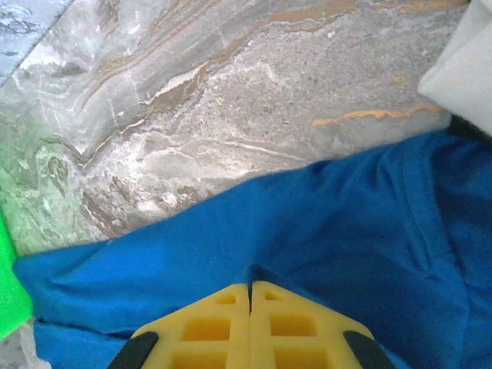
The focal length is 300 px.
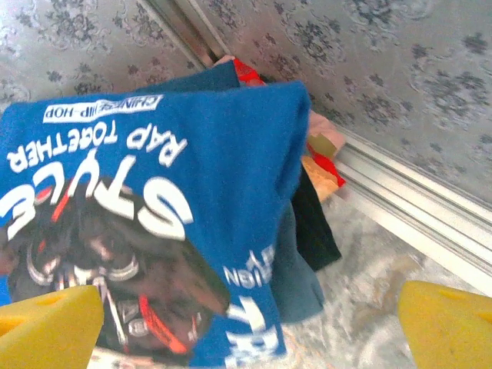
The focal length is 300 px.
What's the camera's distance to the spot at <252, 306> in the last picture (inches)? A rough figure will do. About 6 inches
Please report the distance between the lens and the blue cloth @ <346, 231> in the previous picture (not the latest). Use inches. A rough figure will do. About 6 inches
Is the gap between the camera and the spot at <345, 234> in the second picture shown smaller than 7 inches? No
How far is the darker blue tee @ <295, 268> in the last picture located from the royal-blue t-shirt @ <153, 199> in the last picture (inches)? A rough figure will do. About 5 inches
